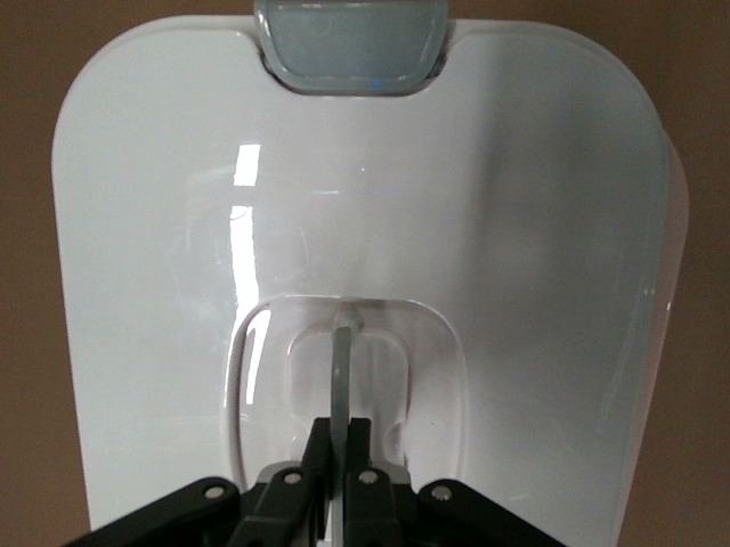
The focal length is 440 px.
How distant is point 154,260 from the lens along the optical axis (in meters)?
0.189

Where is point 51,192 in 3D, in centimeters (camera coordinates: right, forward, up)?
(-14.0, 19.4, 3.8)

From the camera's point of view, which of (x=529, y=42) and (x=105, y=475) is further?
(x=105, y=475)

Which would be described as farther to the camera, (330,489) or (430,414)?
(430,414)

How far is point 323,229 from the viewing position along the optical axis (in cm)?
17.9

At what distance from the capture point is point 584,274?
0.183 metres

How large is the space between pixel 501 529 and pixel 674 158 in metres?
0.158

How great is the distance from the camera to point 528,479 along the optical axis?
20.2 cm

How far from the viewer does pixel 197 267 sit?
0.188m

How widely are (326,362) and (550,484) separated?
119 mm

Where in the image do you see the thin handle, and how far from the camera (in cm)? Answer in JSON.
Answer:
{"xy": [340, 365], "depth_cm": 16.4}

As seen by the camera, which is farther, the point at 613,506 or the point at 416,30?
the point at 613,506

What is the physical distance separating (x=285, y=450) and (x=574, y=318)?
5.57 inches

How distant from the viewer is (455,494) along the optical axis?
10.9 cm

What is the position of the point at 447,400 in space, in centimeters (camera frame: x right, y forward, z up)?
(3.5, 19.6, -5.4)

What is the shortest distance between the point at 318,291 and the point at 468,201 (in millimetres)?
71

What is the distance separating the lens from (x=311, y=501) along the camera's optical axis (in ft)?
0.369

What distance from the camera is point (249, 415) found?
0.205 metres
